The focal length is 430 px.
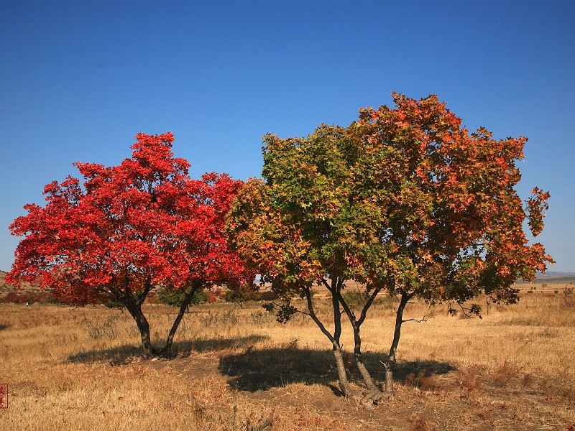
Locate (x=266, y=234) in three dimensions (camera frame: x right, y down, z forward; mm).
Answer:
(-612, 548, 12379)

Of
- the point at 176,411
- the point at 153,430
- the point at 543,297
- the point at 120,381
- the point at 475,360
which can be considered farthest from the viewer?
the point at 543,297

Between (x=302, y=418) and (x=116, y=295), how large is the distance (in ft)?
40.0

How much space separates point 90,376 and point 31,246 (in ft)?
20.1

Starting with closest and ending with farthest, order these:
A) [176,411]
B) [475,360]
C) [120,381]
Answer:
[176,411] < [120,381] < [475,360]

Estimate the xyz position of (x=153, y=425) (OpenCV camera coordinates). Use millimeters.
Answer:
(-3429, 5375, 10940)

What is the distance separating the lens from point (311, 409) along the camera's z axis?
13.1 m

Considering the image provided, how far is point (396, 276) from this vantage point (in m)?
11.8

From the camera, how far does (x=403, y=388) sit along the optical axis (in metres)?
15.2

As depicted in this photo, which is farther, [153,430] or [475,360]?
[475,360]

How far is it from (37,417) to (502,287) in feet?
47.2

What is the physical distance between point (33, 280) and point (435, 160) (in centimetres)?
1670

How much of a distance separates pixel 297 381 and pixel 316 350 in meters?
6.42

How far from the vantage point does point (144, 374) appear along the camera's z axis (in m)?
18.1

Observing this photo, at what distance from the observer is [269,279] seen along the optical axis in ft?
44.7

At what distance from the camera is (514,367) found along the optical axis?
59.1 ft

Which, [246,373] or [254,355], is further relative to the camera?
[254,355]

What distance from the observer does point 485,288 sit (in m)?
13.9

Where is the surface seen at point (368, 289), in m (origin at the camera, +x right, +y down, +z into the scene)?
(2.45, 2.25, 13.13)

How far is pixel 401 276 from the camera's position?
11.7 m

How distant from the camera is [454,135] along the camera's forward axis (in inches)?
499

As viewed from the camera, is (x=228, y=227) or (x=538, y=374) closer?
(x=228, y=227)

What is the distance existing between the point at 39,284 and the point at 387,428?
14.6 m
